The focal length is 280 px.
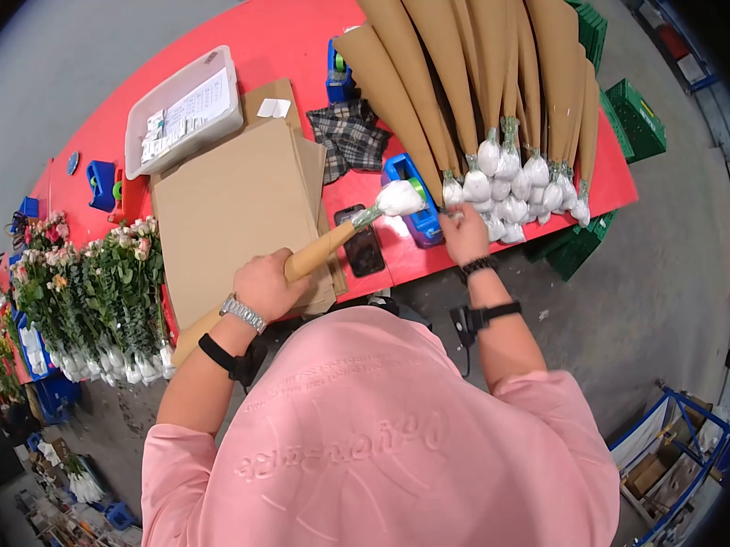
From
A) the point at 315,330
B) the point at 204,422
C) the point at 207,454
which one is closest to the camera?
the point at 207,454

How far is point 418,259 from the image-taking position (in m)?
0.67

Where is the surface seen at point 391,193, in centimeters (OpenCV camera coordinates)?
(3.8, -11.5, 39.2)

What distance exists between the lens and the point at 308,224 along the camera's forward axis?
56.7 cm

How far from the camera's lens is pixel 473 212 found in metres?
0.45

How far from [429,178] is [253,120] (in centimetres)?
49.4

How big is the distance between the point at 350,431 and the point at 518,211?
0.55 meters

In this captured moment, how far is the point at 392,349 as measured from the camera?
1.072 feet

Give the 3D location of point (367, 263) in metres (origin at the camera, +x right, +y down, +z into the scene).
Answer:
(0.007, -0.024, 0.658)

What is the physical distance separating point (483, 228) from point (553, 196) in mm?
250

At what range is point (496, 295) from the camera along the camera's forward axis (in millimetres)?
401

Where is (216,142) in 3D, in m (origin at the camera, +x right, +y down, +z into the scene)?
(-0.401, -0.368, 0.634)

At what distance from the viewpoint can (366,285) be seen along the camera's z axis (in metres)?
0.67

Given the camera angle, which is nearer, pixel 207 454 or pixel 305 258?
pixel 207 454

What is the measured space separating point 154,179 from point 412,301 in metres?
1.28

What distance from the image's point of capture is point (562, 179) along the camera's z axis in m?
0.52

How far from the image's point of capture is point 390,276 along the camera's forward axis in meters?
0.66

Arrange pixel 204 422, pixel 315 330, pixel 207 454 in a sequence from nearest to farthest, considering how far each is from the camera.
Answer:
pixel 207 454 → pixel 204 422 → pixel 315 330

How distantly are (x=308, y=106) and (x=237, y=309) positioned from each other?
1.941 feet

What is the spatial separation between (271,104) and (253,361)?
2.133ft

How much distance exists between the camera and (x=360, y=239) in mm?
659

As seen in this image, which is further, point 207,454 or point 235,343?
point 235,343
